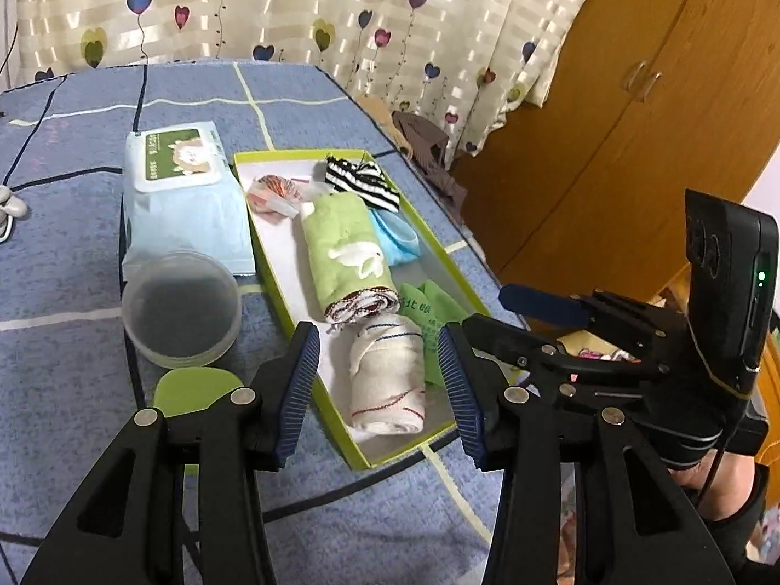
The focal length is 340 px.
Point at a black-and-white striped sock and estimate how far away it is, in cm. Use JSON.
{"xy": [358, 181], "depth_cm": 30.8}
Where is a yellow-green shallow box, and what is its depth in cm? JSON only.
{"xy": [406, 449], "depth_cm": 17.0}
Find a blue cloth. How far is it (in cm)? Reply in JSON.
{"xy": [395, 234], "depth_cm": 29.7}
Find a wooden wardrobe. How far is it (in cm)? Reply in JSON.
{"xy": [623, 97], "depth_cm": 65.7}
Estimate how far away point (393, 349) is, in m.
0.199
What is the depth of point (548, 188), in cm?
91.2
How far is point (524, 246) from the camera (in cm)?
101.7
